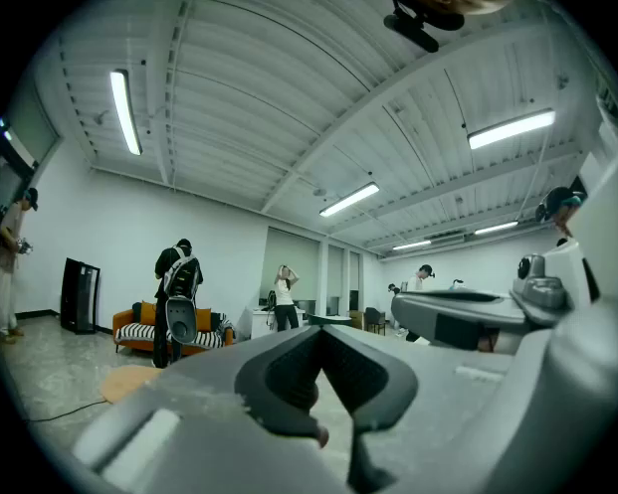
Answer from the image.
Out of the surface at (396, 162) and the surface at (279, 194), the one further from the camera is the surface at (279, 194).
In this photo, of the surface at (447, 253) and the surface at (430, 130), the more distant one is the surface at (447, 253).
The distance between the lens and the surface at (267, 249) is 10.0 ft.
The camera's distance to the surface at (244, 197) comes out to 8.8 ft.
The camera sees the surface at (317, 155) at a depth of 5.1 ft.
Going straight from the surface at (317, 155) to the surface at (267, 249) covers 6.9 ft.
